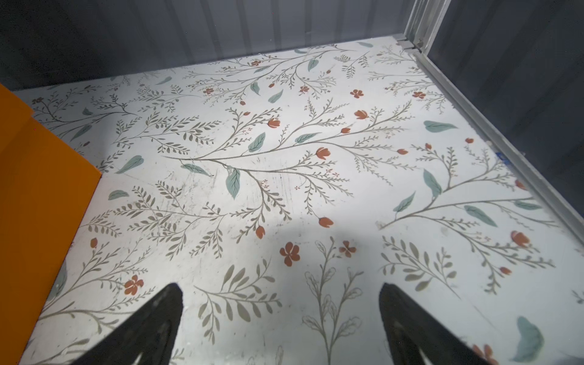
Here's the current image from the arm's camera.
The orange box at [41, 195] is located 9 inches from the end effector's fingertips.
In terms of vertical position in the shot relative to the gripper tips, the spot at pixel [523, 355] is further down.
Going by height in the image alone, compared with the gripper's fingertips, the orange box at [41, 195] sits higher.
